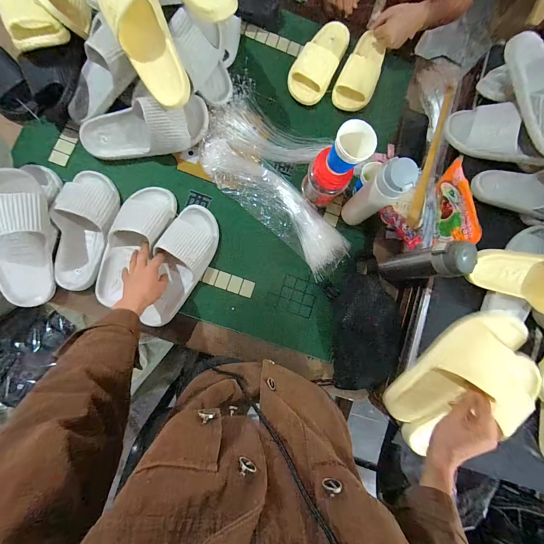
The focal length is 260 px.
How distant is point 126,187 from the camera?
0.66m

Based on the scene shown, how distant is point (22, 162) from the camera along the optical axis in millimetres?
619

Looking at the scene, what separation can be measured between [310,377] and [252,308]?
0.718ft

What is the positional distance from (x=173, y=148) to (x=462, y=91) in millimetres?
793

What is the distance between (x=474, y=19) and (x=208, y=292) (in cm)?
258.6

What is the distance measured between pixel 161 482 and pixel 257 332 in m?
0.46

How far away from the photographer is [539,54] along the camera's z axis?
1.723 ft

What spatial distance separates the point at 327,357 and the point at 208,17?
0.77 metres

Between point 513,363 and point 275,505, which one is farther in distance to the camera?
point 513,363

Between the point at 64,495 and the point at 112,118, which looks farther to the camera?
the point at 112,118

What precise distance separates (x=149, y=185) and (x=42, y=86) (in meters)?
0.31

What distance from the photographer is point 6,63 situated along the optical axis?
64.1 centimetres

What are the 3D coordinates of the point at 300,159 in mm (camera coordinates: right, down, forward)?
(74, -294, 686)

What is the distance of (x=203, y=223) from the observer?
24.40 inches

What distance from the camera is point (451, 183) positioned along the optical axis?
531 mm

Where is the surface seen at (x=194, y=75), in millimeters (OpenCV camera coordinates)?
(-179, -456, 605)

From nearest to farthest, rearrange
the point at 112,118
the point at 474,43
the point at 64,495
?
the point at 64,495 < the point at 112,118 < the point at 474,43

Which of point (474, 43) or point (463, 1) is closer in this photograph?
point (463, 1)

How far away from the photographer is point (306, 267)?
65.4 cm

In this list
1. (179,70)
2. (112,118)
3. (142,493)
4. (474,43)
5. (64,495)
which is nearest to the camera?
(142,493)

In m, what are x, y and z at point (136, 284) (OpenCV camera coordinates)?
(-0.255, 0.024, 0.492)

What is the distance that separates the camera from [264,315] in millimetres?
645

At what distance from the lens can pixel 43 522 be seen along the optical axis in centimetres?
17.5
